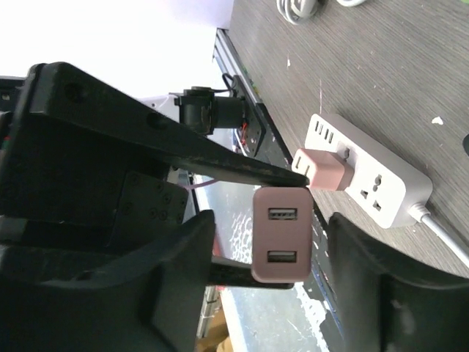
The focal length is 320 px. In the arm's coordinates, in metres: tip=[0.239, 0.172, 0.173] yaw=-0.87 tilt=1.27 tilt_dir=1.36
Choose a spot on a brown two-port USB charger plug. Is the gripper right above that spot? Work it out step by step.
Brown two-port USB charger plug: at (283, 235)
Where the gripper would land: (268, 218)
Offset right in the picture ≈ 0.018 m
Offset up in the picture ≈ -0.005 m
Picture right, in the arm's axes = (cos(yaw), sin(yaw)) = (cos(-0.87), sin(-0.87)) = (0.645, -0.764)
Picture up, in the arm's axes = (-sin(yaw), cos(yaw)) = (0.764, 0.645)
Move = offset right × picture right + offset up × picture up = 0.018 × (0.645, -0.764) + (-0.005) × (0.764, 0.645) = (0.008, -0.017) m
Target = tip + move = (0.239, 0.172) + (0.008, -0.017) = (0.247, 0.155) m
Length of the move = √(0.008² + (-0.017)²) = 0.019 m
Lined up (within 0.02 m)? 0.019 < 0.02, so yes
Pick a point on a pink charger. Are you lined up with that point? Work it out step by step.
Pink charger: at (320, 174)
Where the gripper would land: (268, 218)
Offset right in the picture ≈ -0.102 m (measured parallel to the ground, though from here the point appears right of the landing spot)
Offset up in the picture ≈ 0.019 m
Picture right, in the arm's axes = (cos(yaw), sin(yaw)) = (cos(-0.87), sin(-0.87)) = (0.645, -0.764)
Picture up, in the arm's axes = (-sin(yaw), cos(yaw)) = (0.764, 0.645)
Move = offset right × picture right + offset up × picture up = -0.102 × (0.645, -0.764) + 0.019 × (0.764, 0.645) = (-0.051, 0.090) m
Target = tip + move = (0.239, 0.172) + (-0.051, 0.090) = (0.188, 0.262) m
Length of the move = √((-0.051)² + 0.090²) = 0.103 m
Lined up (within 0.02 m)? 0.103 ≥ 0.02, so no
